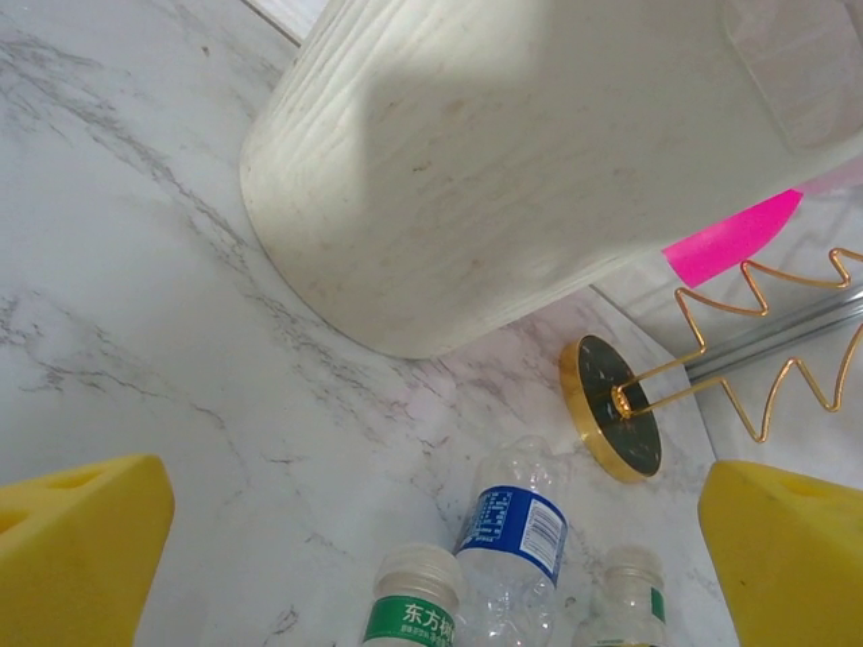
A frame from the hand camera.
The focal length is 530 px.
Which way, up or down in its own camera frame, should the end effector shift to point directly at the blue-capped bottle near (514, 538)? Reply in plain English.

In this camera frame, the fingers aim at the blue-capped bottle near (514, 538) once they move down.

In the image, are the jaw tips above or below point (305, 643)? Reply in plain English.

In the image, the jaw tips are above point (305, 643).

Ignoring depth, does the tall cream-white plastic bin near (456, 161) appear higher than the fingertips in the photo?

Yes.

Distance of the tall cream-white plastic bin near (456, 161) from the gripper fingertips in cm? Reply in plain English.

The gap from the gripper tips to the tall cream-white plastic bin near (456, 161) is around 17.2 cm.

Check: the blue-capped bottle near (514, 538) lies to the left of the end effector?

no

